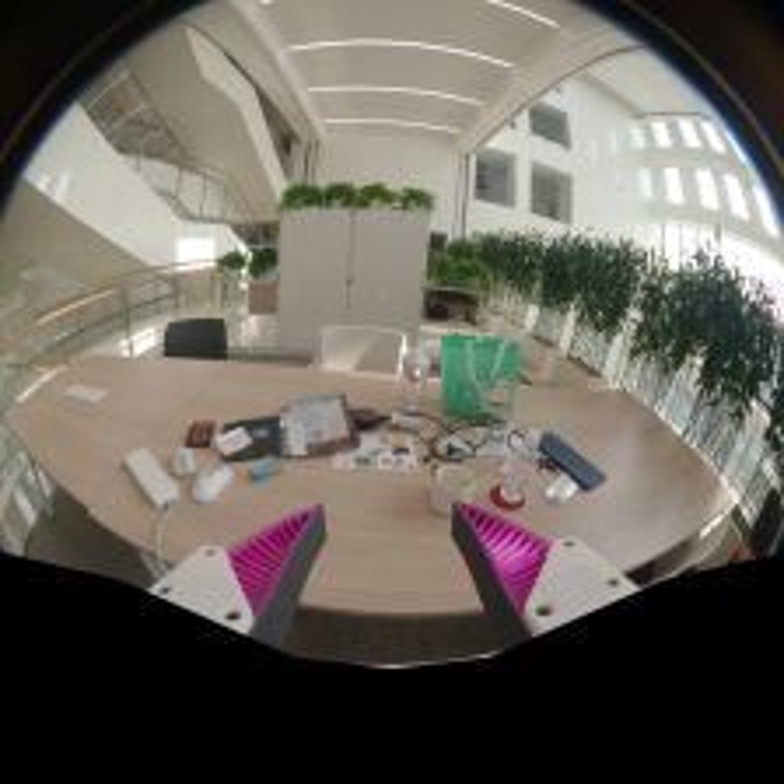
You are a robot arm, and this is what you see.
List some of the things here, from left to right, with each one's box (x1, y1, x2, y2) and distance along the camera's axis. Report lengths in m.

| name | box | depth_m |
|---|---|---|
| white power strip | [126, 448, 178, 508] | 0.488 |
| black chair | [164, 318, 228, 360] | 1.531 |
| white computer mouse | [192, 466, 234, 504] | 0.546 |
| teal marker | [248, 462, 284, 483] | 0.641 |
| white chair | [315, 326, 406, 374] | 1.349 |
| sticker sheet | [332, 434, 420, 472] | 0.789 |
| clear plastic bottle | [399, 346, 430, 413] | 0.900 |
| beige mug | [430, 466, 476, 514] | 0.634 |
| green tote bag | [441, 336, 522, 420] | 0.923 |
| clear drinking glass | [500, 448, 542, 504] | 0.600 |

